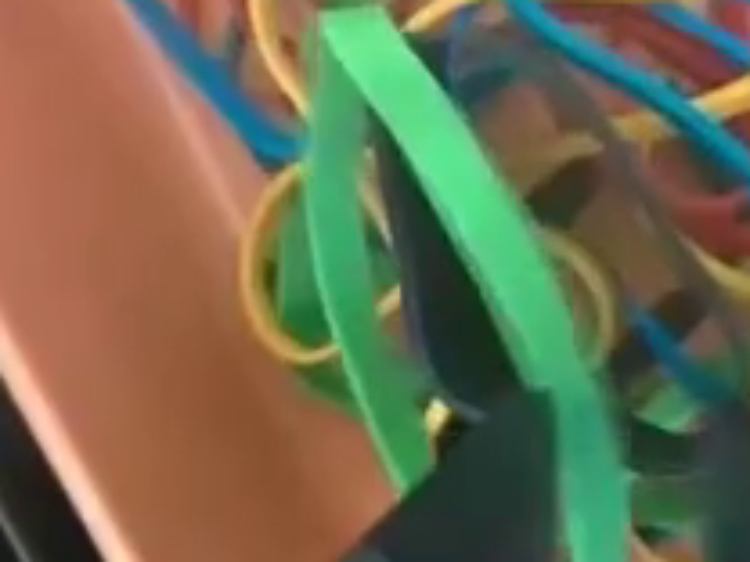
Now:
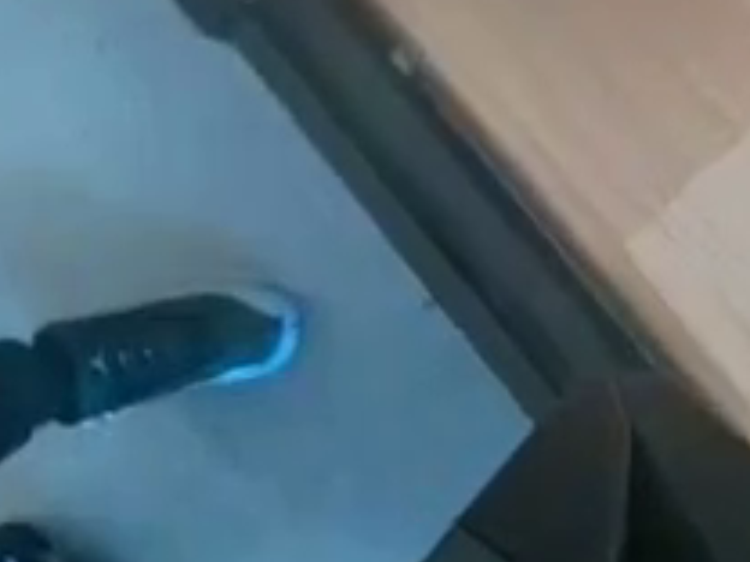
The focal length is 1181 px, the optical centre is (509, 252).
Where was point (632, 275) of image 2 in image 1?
out of view
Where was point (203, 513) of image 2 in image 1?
out of view
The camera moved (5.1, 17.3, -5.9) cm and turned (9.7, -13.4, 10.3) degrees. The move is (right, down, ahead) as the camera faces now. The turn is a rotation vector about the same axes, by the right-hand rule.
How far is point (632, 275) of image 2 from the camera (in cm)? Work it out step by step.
Match in image 1: out of view, so can't triangulate
Depth ≈ 21.0 cm
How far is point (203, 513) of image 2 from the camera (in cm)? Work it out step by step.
Match in image 1: out of view, so can't triangulate
Depth ≈ 98.4 cm
